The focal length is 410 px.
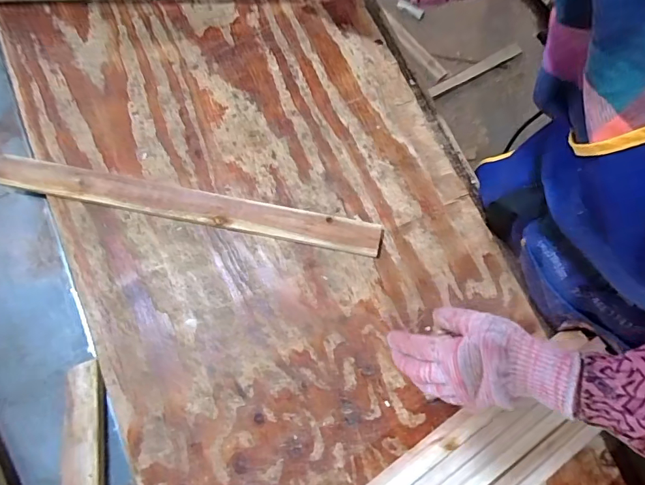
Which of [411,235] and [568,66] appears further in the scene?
[411,235]

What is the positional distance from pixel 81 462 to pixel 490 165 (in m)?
0.62

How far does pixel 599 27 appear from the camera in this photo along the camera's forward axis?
0.645 ft

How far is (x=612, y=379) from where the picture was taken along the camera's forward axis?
324mm

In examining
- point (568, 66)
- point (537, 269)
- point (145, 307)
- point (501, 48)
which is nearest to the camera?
point (568, 66)

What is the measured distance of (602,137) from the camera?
0.23m

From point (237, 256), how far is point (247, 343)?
0.11 m

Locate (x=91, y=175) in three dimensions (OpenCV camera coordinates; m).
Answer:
(-0.291, -0.084, 0.522)

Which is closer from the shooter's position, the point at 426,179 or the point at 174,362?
the point at 174,362

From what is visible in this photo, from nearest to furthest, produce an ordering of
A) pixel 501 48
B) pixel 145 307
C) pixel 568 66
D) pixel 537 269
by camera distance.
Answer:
pixel 568 66
pixel 537 269
pixel 145 307
pixel 501 48

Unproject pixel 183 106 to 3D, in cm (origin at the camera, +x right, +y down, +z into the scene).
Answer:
(-18.8, -18.4, 56.3)

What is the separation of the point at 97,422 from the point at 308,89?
493mm

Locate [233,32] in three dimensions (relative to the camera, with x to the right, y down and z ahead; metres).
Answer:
(-0.126, -0.295, 0.588)

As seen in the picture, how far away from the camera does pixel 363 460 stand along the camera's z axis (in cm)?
46.8

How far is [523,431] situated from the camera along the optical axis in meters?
0.45

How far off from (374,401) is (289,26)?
51.4 centimetres

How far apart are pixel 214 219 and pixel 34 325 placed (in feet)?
0.86

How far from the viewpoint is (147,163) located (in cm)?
54.3

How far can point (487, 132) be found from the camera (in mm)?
1269

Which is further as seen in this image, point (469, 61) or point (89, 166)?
point (469, 61)

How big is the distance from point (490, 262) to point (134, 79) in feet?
1.75

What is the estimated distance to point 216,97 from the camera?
56.6 cm

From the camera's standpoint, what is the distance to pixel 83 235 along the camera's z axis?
0.52 meters
